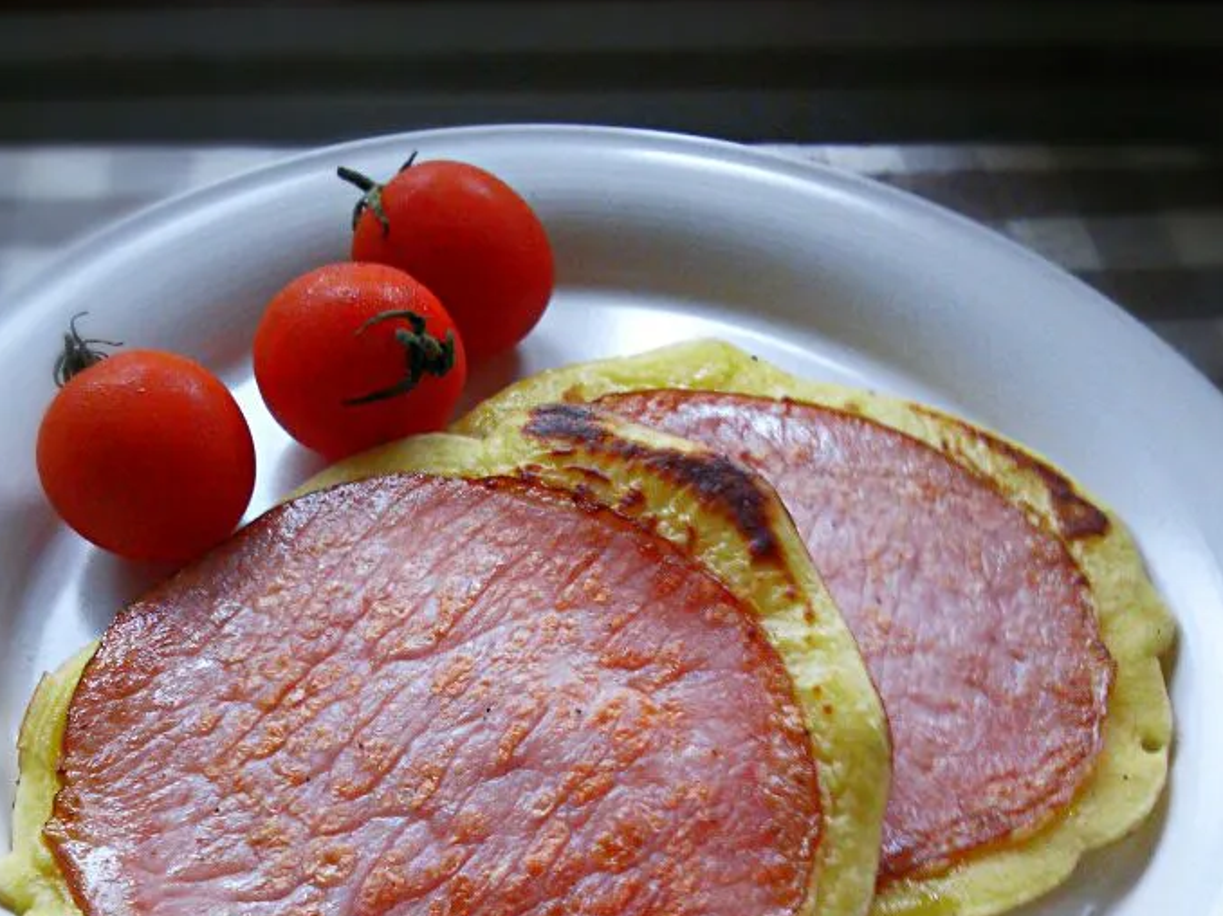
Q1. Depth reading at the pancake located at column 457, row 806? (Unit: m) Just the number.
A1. 0.307

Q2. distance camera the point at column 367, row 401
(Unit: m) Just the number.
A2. 0.347

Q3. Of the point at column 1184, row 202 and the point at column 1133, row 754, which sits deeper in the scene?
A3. point at column 1184, row 202

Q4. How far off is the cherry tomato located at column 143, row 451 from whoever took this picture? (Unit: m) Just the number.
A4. 0.332

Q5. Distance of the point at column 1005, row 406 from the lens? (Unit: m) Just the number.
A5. 0.373

